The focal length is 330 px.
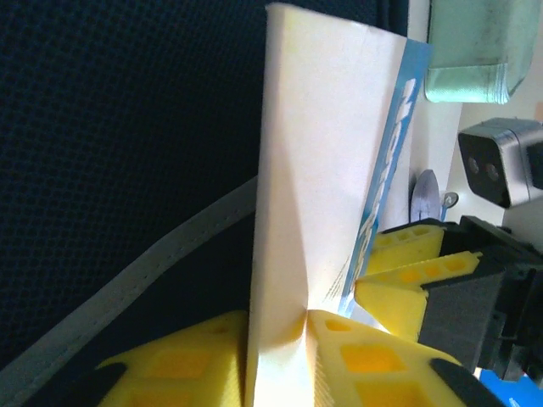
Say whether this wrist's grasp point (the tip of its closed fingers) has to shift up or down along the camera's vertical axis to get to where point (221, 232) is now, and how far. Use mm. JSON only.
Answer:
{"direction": "up", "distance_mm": 25}

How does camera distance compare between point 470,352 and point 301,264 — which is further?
point 470,352

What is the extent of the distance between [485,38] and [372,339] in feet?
1.394

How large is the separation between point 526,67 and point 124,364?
63.2 cm

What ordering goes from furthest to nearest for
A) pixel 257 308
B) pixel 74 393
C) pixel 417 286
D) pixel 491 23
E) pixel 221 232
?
1. pixel 491 23
2. pixel 417 286
3. pixel 221 232
4. pixel 257 308
5. pixel 74 393

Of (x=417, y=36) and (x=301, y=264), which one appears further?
(x=417, y=36)

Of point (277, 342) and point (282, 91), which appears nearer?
point (282, 91)

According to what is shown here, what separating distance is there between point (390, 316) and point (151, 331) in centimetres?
12.1

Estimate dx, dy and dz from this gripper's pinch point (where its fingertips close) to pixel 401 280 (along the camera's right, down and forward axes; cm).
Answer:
(6.4, 0.4, 7.4)

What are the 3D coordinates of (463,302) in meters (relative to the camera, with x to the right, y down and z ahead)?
(0.090, 0.046, 0.155)

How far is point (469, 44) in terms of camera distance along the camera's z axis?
1.245 feet

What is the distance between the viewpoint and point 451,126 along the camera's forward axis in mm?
591

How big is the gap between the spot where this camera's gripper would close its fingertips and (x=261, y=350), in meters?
0.014

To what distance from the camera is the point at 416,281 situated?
0.163 m

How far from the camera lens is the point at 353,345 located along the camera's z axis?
0.071 meters

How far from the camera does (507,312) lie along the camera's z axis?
0.545 feet

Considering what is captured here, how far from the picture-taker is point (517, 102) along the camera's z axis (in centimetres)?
63.3

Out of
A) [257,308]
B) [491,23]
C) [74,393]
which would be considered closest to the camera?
[74,393]

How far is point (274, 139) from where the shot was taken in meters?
0.064

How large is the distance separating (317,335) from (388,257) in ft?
0.478

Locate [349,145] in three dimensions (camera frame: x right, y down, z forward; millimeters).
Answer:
(22, -17, 96)

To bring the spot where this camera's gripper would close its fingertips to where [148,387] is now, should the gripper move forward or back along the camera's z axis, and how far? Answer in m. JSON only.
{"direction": "back", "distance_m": 0.035}

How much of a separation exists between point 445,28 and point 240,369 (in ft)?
1.473

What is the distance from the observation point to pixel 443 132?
55.2 cm

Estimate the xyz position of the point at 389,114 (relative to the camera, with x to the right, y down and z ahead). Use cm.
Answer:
(4.2, -3.1, 11.8)

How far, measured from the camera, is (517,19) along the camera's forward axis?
0.363m

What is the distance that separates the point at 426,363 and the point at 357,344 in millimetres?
14
